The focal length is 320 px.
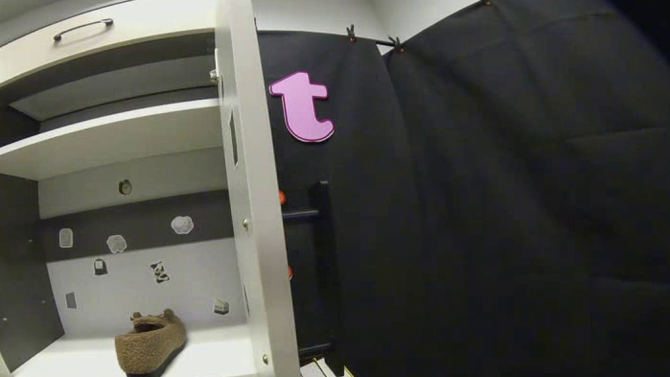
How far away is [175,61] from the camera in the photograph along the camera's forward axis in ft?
1.654

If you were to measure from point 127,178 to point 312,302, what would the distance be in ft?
2.170

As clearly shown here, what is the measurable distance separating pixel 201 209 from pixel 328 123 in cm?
53.2

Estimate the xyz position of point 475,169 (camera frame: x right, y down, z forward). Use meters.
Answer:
(0.453, -0.089, 0.910)

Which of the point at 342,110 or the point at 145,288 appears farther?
the point at 342,110

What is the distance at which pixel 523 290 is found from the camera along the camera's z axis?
0.742 m

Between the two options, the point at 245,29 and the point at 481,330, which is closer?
the point at 245,29

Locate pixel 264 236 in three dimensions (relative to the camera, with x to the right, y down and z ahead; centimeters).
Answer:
(-3.5, 2.7, 14.6)

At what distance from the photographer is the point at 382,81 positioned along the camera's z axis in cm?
109.6

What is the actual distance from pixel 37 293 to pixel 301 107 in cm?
95.5

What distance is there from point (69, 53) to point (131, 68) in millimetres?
150

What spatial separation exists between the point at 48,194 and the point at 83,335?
0.417m

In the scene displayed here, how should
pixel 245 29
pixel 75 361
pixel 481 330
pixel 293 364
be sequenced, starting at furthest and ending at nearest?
1. pixel 481 330
2. pixel 75 361
3. pixel 245 29
4. pixel 293 364

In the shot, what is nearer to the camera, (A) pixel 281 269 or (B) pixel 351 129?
(A) pixel 281 269

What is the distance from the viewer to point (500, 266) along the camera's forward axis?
81.6 centimetres

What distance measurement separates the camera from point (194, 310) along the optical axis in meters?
0.599

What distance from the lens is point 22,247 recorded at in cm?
38.4

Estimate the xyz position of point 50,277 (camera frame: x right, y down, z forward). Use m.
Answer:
(-0.681, 0.207, 0.467)

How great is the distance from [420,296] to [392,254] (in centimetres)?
20.7

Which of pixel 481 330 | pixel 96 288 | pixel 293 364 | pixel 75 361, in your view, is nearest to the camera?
pixel 293 364

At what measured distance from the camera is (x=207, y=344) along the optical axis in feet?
1.547

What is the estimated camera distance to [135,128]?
430 millimetres

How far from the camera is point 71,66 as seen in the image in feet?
1.174
